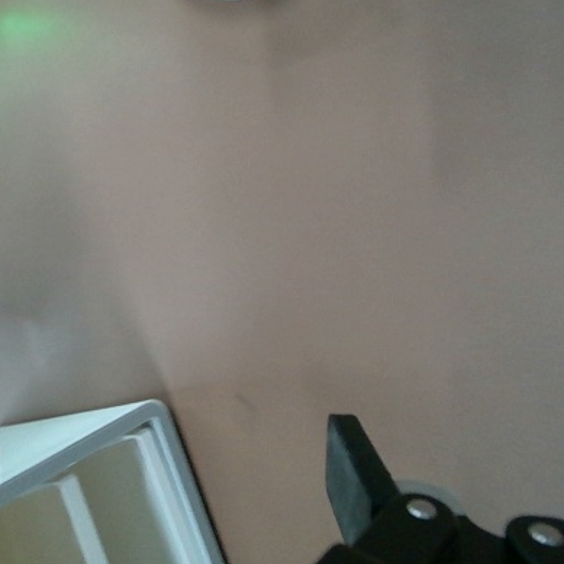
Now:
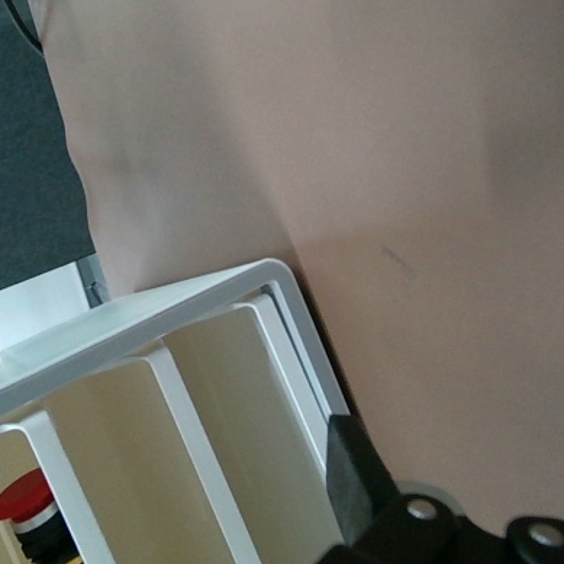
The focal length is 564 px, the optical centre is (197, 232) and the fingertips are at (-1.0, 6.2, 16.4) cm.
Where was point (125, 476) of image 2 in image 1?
out of view
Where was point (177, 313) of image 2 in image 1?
[90, 442]
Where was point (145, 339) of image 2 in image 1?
[61, 468]
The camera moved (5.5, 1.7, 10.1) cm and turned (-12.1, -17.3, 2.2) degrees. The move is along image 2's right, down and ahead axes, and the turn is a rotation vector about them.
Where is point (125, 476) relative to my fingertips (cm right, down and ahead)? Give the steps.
In image 1: out of view, so can't triangulate
Depth: about 27.1 cm
Right of the camera = (x - centre x) * depth / focal length = (125 - 197) * 27.1 / 564 = -3.5 cm
Down from the camera = (y - centre y) * depth / focal length = (476 - 232) * 27.1 / 564 = 11.7 cm
Offset = (right, down, depth) - fingertips = (-3.5, 11.7, 27.1) - (-1.0, 6.2, 16.4) = (-2.5, 5.5, 10.7) cm
Would the fingertips close on that exact spot? no
